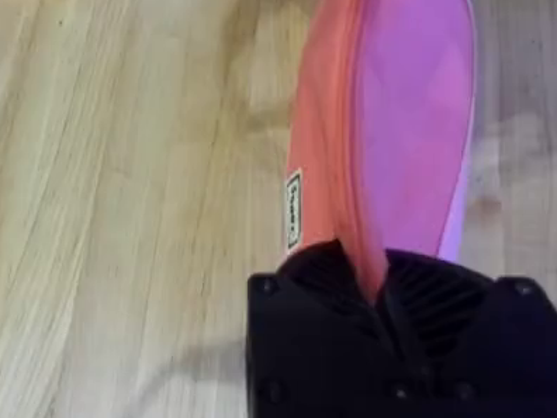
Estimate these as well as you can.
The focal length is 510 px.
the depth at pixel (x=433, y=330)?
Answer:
The camera is 5.3 inches from pixel (x=433, y=330).
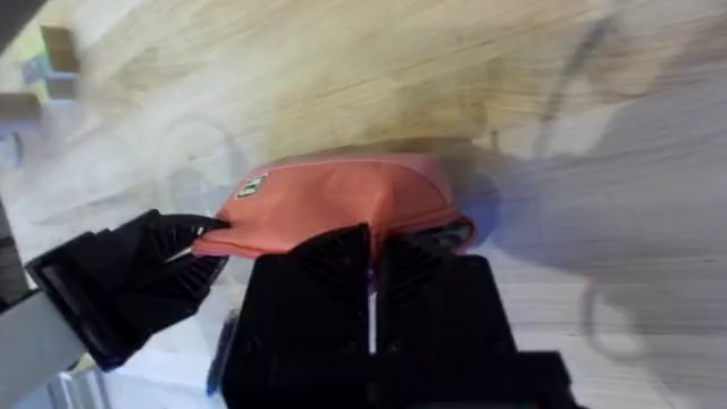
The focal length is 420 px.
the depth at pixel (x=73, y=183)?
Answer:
The camera is 24.2 inches from pixel (x=73, y=183).
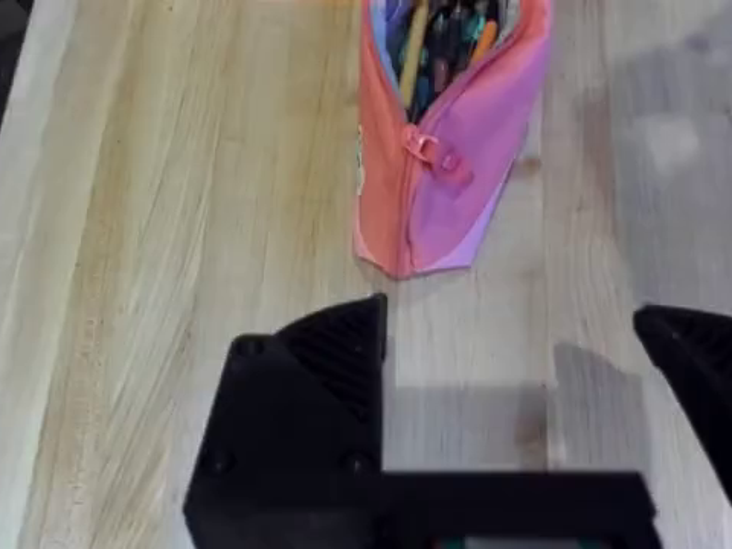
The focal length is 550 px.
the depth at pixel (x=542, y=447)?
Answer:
The camera is 12.5 inches from pixel (x=542, y=447).
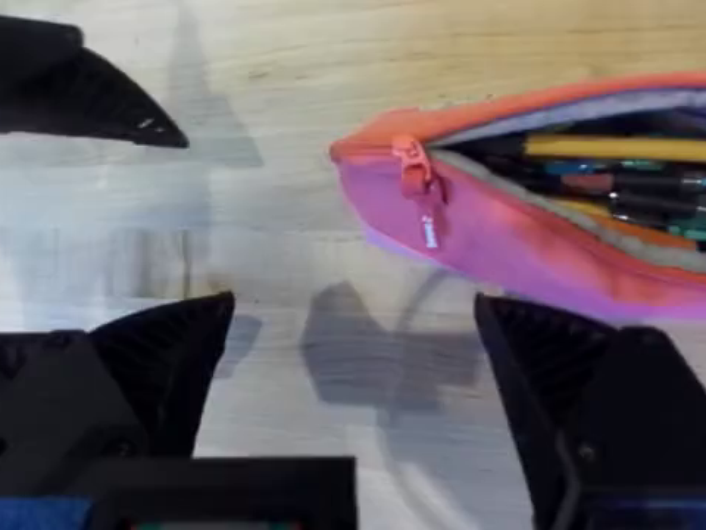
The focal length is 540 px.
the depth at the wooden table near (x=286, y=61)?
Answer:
The camera is 13.4 inches from the wooden table near (x=286, y=61).
